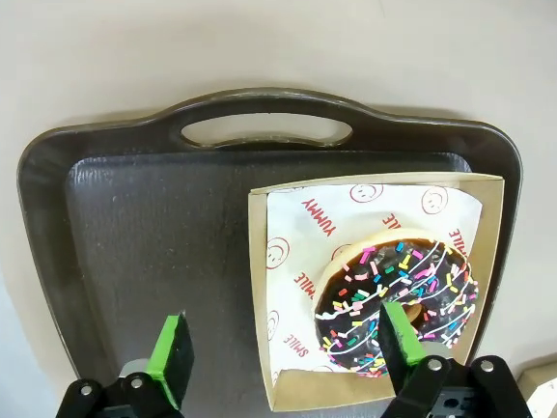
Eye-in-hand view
> How far does the camera sit from the surface at column 421, row 22? Report lengths in inches.
Approx. 6.4 inches
> How far does the camera sit from the surface at column 262, row 398? Report lengths in inches.
Approx. 9.5 inches
> How far does the camera sit from the surface at column 288, row 53? Report lengths in inches.
Approx. 6.7 inches
> How far does the camera sit from the donut at column 361, row 291? Report lengths in inches.
Approx. 6.4 inches
> How far does the camera sit from the surface at column 447, row 231? Report lengths in inches.
Approx. 6.5 inches
> How far does the camera sit from the surface at column 442, row 306? Report lengths in inches.
Approx. 6.5 inches
> Who's farther from the camera here, the surface at column 141, row 291 or the surface at column 312, row 58?
The surface at column 141, row 291
